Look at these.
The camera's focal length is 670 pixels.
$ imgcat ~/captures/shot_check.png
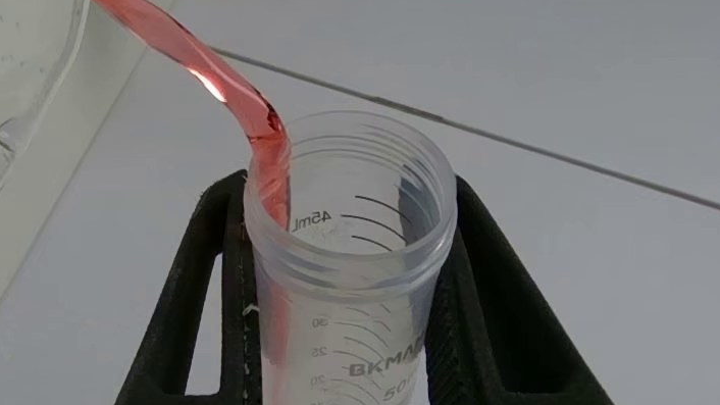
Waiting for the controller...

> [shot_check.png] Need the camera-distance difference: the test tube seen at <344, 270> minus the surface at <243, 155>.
-265 mm
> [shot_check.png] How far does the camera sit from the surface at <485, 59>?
453 mm
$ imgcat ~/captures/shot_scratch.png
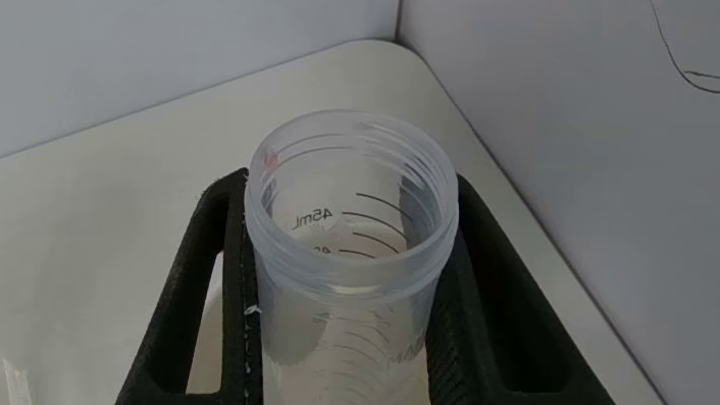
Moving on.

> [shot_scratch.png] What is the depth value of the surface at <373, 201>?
126 mm
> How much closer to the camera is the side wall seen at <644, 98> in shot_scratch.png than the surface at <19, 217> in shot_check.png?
138 mm
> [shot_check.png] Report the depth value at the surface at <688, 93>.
456 mm
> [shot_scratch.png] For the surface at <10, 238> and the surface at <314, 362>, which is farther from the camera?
The surface at <10, 238>
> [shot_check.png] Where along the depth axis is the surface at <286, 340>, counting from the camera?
145 mm
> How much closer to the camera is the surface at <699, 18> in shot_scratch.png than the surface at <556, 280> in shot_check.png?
223 mm
